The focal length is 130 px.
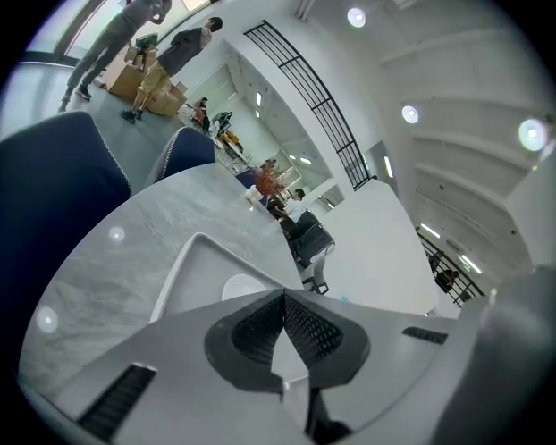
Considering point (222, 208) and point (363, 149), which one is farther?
point (363, 149)

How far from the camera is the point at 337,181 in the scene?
404.4 cm

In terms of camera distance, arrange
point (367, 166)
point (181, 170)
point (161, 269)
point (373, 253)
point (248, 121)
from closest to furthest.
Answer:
point (161, 269), point (181, 170), point (373, 253), point (367, 166), point (248, 121)

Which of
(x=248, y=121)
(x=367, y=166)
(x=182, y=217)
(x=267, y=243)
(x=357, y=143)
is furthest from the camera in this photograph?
(x=248, y=121)

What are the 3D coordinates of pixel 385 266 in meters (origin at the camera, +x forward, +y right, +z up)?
(2.222, 2.175, -0.902)

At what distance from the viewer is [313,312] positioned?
0.07m

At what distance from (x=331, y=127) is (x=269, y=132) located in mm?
3118

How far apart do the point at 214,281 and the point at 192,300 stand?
60 millimetres

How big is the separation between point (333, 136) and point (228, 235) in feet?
14.24

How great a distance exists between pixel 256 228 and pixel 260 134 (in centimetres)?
628.5

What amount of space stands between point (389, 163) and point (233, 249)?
5934 millimetres

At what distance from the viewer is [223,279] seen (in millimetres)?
252

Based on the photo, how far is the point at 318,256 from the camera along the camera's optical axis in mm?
3204

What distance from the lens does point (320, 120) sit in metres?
3.14

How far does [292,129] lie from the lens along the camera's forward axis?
3.75m

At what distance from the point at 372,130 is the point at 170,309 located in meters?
5.39

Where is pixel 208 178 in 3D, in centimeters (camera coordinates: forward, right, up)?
(50.1, -28.1, 17.9)

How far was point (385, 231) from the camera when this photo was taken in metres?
2.64

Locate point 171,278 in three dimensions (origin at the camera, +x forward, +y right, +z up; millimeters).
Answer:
(151, -147, -77)

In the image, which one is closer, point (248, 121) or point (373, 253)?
point (373, 253)

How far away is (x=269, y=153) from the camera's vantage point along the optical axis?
5879 mm

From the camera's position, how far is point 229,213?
1.550 feet

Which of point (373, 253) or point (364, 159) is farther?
point (364, 159)
